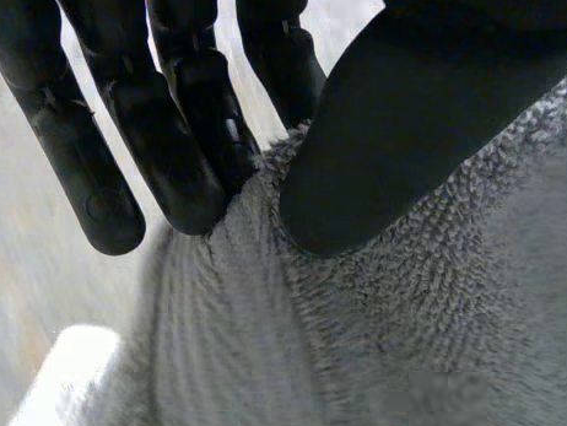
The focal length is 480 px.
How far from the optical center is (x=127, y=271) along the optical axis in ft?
1.603

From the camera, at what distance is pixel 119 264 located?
0.488 m

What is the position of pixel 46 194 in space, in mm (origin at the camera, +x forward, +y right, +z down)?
(484, -246, -19)

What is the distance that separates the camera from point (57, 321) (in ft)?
1.488

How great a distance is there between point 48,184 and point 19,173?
0.032 metres

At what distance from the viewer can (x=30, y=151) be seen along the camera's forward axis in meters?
0.492

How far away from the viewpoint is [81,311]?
0.463 meters

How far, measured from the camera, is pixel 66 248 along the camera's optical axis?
18.72 inches

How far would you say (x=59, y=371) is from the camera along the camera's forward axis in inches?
17.34

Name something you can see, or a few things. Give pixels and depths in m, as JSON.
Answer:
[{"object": "pale block", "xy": [49, 413], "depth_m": 0.428}]

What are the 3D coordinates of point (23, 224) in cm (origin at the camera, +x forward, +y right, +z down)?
(47.0, -26.3, 1.1)

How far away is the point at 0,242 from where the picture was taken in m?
0.458
